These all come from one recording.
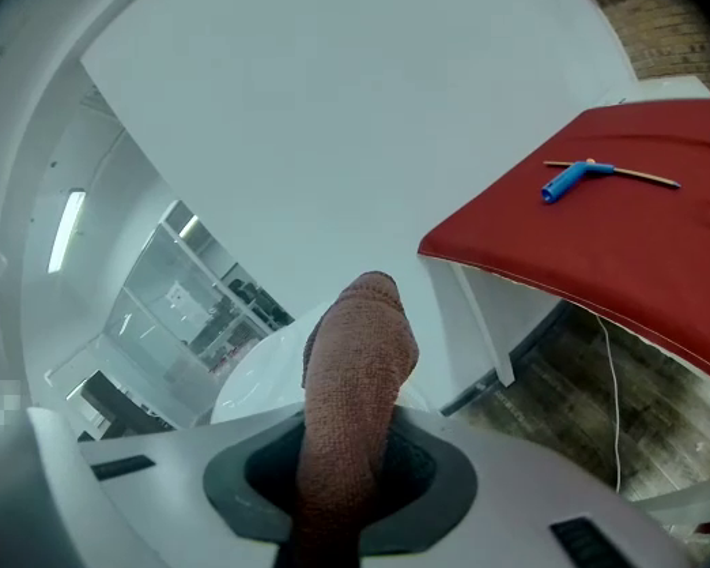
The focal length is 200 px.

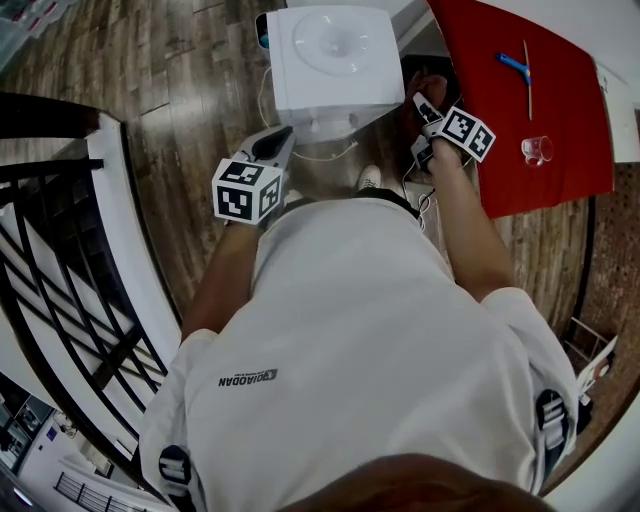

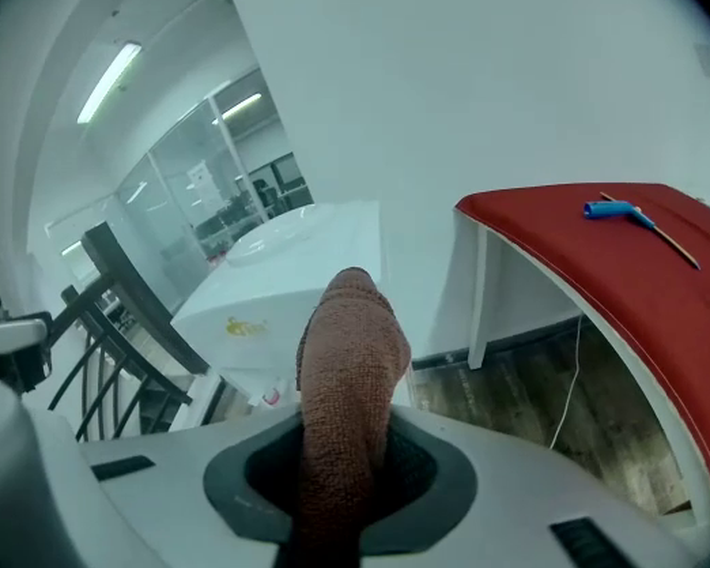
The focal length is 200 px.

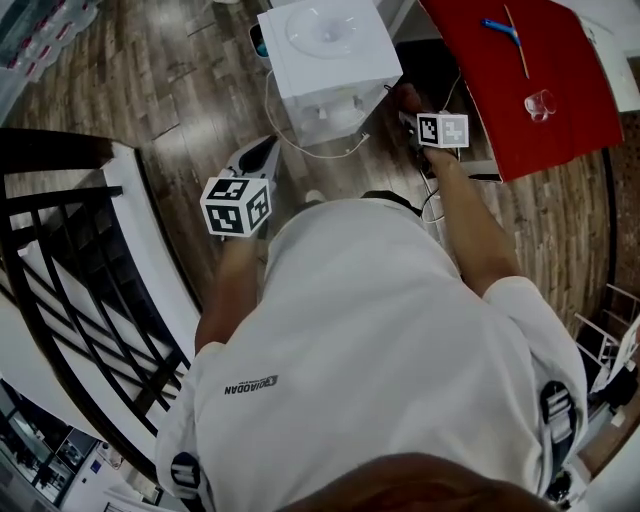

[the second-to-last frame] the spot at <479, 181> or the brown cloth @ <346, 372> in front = The brown cloth @ <346, 372>
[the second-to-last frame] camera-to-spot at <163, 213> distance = 92.6 inches
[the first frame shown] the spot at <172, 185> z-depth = 14.8 inches
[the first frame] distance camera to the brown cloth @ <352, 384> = 2.7 inches
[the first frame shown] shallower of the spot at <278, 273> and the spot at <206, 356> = The spot at <278, 273>
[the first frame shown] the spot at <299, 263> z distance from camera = 19.1 inches
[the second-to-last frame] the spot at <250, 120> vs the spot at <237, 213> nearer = The spot at <237, 213>
